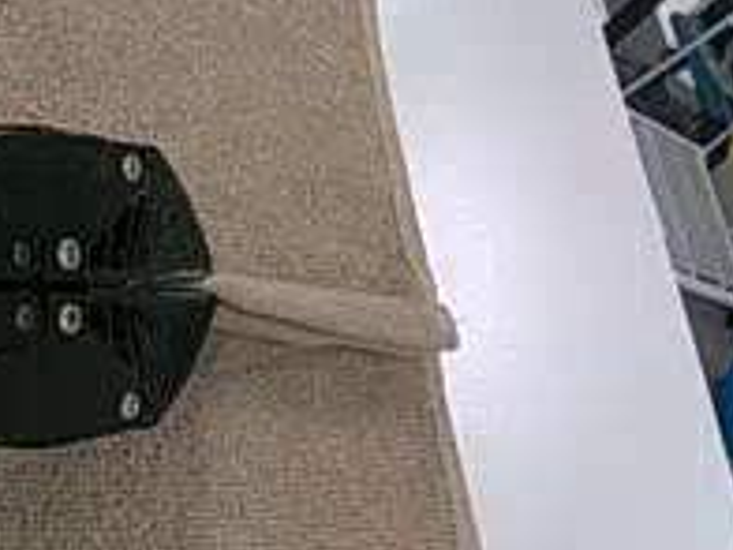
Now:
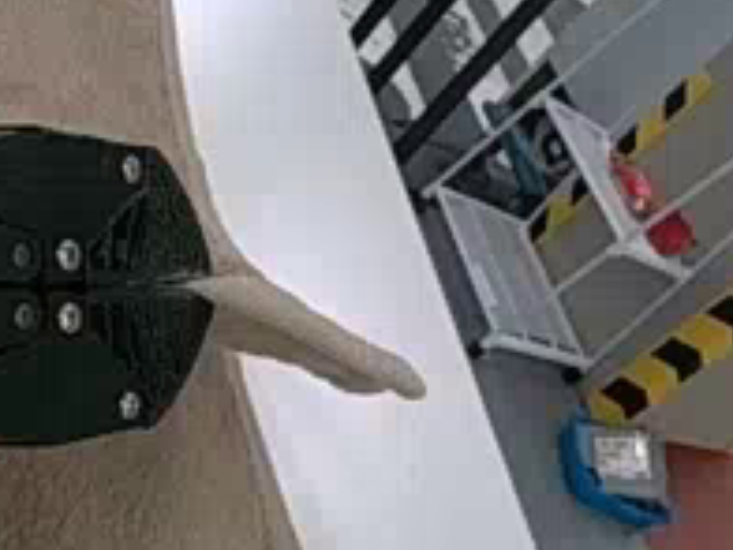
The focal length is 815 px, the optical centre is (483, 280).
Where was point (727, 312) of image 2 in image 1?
out of view
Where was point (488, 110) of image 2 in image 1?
[675, 23]
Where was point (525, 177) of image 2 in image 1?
[708, 100]
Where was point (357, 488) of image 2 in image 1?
[577, 532]
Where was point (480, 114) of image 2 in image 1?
[666, 27]
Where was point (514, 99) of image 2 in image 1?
[706, 13]
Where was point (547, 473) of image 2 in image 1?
hidden
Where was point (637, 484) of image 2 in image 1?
out of view
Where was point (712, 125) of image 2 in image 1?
out of view
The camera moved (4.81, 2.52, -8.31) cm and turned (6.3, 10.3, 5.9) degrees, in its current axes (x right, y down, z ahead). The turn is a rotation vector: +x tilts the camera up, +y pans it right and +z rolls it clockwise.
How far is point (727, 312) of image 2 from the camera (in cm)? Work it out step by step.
Same point in image 1: out of view, so can't triangulate
Estimated depth ≈ 204.8 cm
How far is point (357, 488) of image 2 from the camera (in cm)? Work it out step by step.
Same point in image 1: (577, 532)
Lens distortion: small
With the camera's turn undone = (577, 532) rotated by (-6.3, -10.3, -5.9) degrees = (462, 628)
Parallax in y = 628 - 488 = 140 px
Pixels from centre = 628 - 280 = 348 px
Depth = (focal length · move down - pixels from centre · move ahead) / parallax = (815 · 2.52 - 348 · (-8.31)) / 140 = (2053.8 - (-2891.88)) / 140 = 4945.68 / 140 = 35.3 cm
